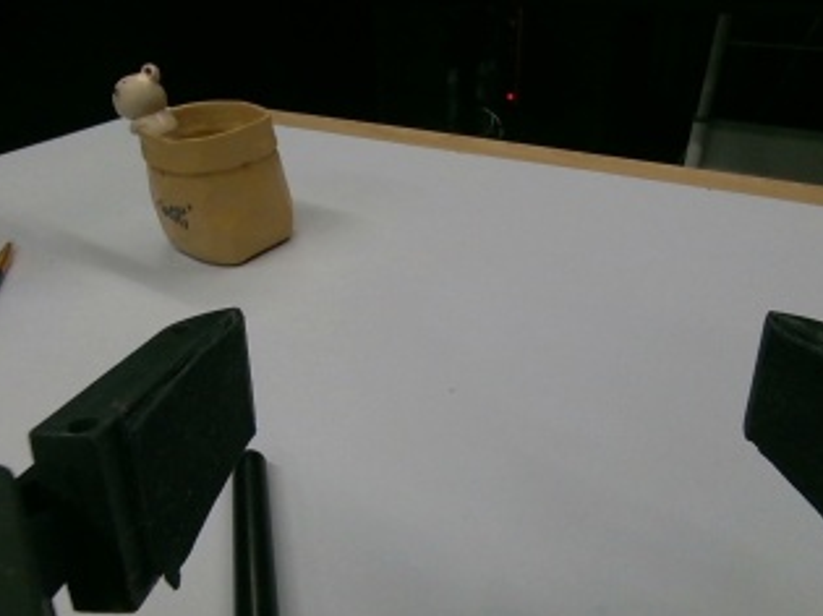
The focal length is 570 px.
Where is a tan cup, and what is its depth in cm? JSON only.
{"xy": [220, 194], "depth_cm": 31.1}
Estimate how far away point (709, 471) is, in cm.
19.7
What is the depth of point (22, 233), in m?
0.387
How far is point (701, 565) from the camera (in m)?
0.169
